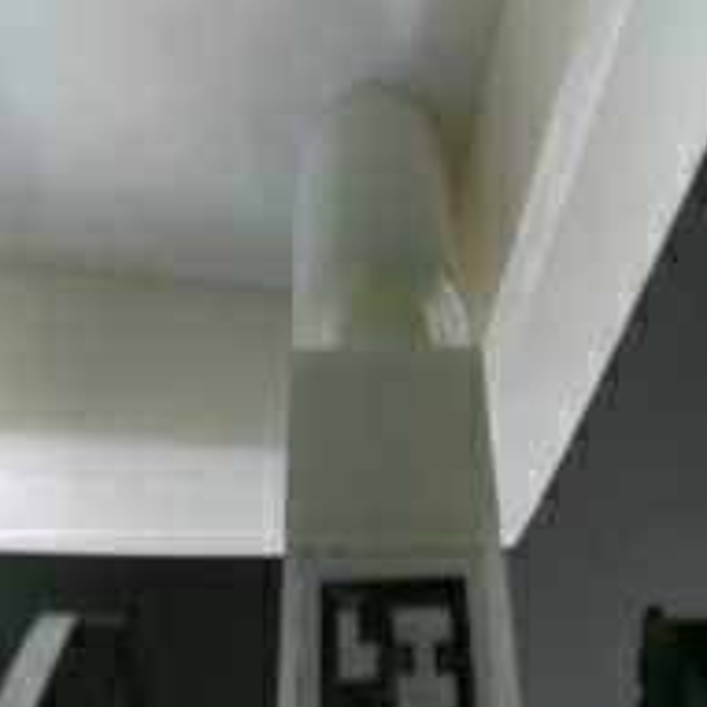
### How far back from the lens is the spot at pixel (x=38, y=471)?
about 4.6 inches

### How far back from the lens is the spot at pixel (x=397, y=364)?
about 3.6 inches

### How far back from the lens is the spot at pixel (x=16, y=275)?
about 4.9 inches

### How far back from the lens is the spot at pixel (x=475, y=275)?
about 4.5 inches

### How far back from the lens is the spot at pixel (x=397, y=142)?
about 4.3 inches

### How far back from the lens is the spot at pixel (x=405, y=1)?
about 4.1 inches

